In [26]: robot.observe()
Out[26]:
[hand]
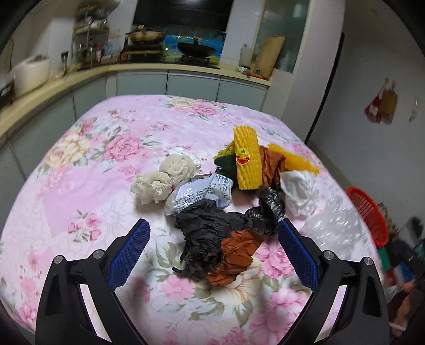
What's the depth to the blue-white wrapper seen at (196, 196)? about 0.152 meters
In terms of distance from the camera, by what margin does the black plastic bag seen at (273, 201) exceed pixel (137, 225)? about 0.073 meters
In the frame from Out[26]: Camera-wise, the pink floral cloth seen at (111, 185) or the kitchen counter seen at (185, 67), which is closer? the pink floral cloth
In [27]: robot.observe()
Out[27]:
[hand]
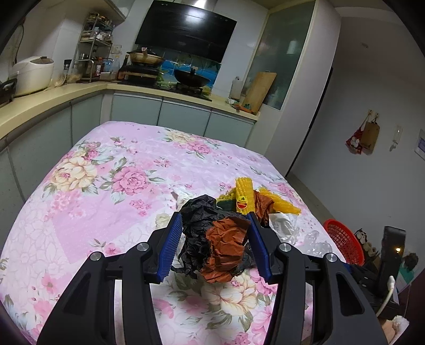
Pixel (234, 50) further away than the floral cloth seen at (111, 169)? yes
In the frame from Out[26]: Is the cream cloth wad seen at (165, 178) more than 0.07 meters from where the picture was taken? yes
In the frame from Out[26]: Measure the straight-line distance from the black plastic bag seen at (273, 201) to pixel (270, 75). about 1.232 meters
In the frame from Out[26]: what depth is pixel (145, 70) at about 0.852 meters
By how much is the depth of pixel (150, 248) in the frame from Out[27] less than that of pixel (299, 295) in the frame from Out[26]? 0.053 meters
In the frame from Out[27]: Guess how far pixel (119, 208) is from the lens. about 0.225 meters
